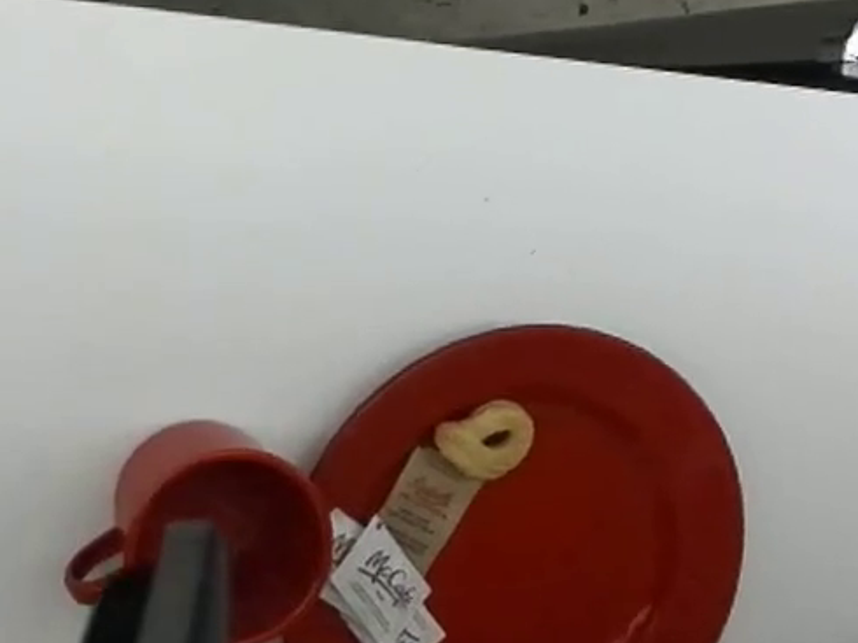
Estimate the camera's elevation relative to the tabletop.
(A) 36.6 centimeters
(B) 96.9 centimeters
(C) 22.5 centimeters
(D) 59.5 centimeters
(D) 59.5 centimeters
